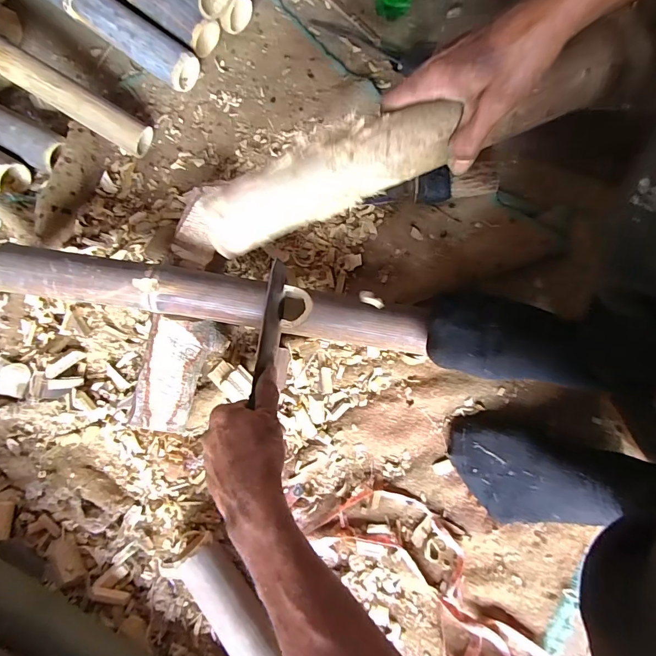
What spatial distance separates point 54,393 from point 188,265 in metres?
0.237

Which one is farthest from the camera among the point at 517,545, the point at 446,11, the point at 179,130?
the point at 446,11

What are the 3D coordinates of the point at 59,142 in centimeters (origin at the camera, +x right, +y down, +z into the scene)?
(-38.7, -26.8, 50.8)

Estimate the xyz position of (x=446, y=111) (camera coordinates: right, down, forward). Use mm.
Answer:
(100, -187, 334)

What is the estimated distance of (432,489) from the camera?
51.6 centimetres

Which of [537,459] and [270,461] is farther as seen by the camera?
[537,459]

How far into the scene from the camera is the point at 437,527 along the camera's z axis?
501 millimetres

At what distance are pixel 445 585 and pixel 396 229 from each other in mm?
440

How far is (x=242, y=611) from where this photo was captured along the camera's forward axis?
1.418ft

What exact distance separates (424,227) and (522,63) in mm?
275

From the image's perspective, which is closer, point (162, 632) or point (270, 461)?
point (270, 461)

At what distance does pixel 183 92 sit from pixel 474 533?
735mm

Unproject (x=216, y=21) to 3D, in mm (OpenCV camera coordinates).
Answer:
(-169, -463, 543)

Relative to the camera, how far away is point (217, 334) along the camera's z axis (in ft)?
1.632

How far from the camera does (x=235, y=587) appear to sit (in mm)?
438

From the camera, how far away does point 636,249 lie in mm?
299

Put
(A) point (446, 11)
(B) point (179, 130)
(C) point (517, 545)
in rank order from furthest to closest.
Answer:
1. (A) point (446, 11)
2. (B) point (179, 130)
3. (C) point (517, 545)

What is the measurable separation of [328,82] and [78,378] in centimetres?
57.0

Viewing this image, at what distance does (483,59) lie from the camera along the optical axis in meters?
0.300

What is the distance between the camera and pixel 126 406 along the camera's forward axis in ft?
1.634

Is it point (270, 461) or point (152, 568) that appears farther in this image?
point (152, 568)

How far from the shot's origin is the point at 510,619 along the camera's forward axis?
1.621ft

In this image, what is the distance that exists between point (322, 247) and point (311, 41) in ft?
1.165
